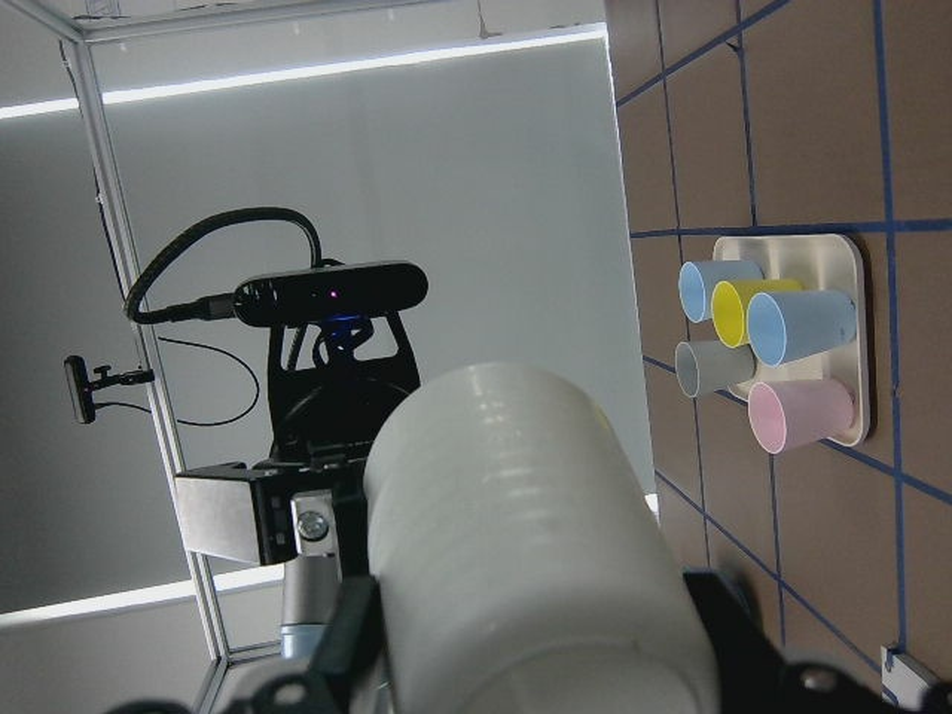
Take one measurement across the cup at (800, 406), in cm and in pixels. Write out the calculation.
True size ≈ 6.5 cm
Endpoints: (799, 381), (803, 444)
Size in the image = √((803 − 799)² + (444 − 381)²) = 63 px
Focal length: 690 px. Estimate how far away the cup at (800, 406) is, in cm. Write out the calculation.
Depth = focal length × true size ÷ size in the image = 690 × 6.5 ÷ 63 = 71.2 cm
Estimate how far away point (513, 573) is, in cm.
11.4
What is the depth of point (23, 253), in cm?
216.3
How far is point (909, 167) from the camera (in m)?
0.584
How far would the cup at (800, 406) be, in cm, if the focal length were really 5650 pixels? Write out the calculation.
Depth = focal length × true size ÷ size in the image = 5650 × 6.5 ÷ 63 = 582.9 cm
